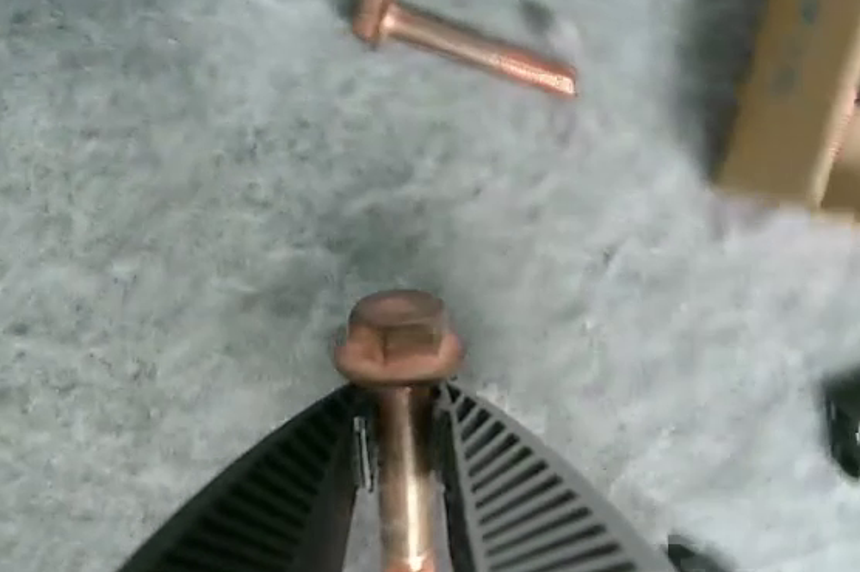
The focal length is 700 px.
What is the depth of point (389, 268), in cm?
23.9
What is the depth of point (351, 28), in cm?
22.1
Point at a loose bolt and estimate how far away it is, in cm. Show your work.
Pixel: (460, 44)
Edge pixels: (349, 3), (575, 96)
Span in the image = sqrt((575 - 349)^2 + (96 - 3)^2) = 244 px
True span: about 7.8 cm
Distance = focal length * true span / span in the image = 700 * 7.8 / 244 = 22.4 cm
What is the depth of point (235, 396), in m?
0.244
